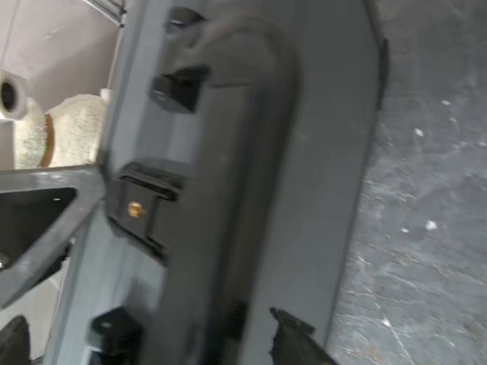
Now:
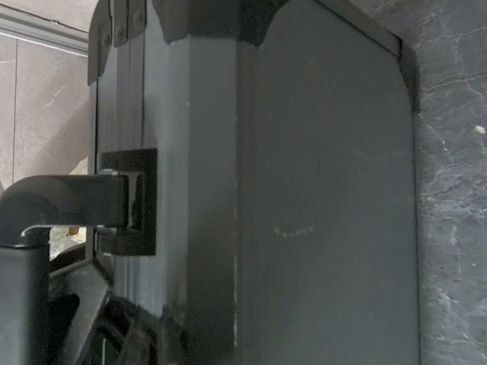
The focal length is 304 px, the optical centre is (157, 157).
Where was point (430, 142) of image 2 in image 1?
[380, 136]
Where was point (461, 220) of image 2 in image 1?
[388, 201]
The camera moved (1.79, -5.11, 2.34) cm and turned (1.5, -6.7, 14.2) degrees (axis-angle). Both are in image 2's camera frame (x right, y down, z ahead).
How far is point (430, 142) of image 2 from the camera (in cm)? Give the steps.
In image 1: (380, 136)
Lens distortion: small
With the camera's turn undone = (380, 136) rotated by (-1.5, 6.7, -14.2) degrees = (426, 78)
Parallax in y = 78 - 142 = -64 px
Pixels from centre = 78 - 157 = -79 px
Depth = (focal length · move down - pixels from centre · move ahead) / parallax = (304 · (-5.11) - (-79) · 2.34) / (-64) = (-1553.44 - (-184.86)) / (-64) = -1368.58 / (-64) = 21.4 cm
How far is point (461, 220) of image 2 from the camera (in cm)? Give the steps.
In image 1: (388, 201)
Lens distortion: small
With the camera's turn undone = (388, 201) rotated by (-1.5, 6.7, -14.2) degrees = (455, 145)
Parallax in y = 145 - 220 = -75 px
Pixels from centre = 145 - 157 = -12 px
Depth = (focal length · move down - pixels from centre · move ahead) / parallax = (304 · (-5.11) - (-12) · 2.34) / (-75) = (-1553.44 - (-28.08)) / (-75) = -1525.36 / (-75) = 20.3 cm
